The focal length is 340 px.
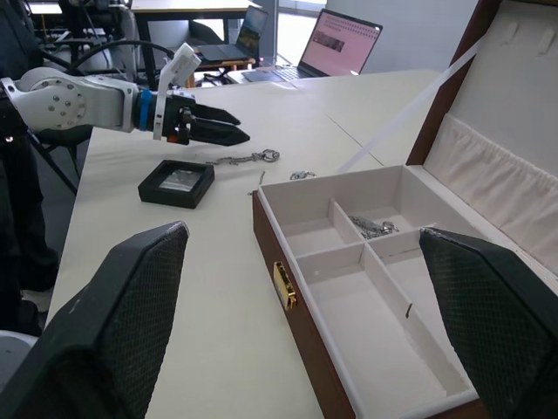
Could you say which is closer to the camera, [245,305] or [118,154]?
[245,305]

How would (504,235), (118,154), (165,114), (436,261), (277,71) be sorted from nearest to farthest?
(436,261) → (504,235) → (165,114) → (118,154) → (277,71)

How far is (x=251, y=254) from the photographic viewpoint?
1.092 ft

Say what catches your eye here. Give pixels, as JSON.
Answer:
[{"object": "dark chair", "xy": [38, 140]}]

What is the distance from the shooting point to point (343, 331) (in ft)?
0.867

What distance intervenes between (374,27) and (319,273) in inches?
35.84

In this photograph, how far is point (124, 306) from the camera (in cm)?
6.1

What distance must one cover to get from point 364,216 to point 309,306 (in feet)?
0.573

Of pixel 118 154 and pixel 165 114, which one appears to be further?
pixel 118 154

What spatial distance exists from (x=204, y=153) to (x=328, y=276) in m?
0.278

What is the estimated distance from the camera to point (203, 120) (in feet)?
1.386

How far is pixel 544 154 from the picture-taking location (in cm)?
25.4

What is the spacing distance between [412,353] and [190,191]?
27.1 cm

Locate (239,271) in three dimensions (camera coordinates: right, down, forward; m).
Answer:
(-0.038, 0.060, 0.315)

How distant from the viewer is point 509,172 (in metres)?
0.279

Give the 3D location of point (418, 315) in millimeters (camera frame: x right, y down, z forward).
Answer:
(101, 79, 248)

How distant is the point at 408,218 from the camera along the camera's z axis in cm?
36.5

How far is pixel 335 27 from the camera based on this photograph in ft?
3.574
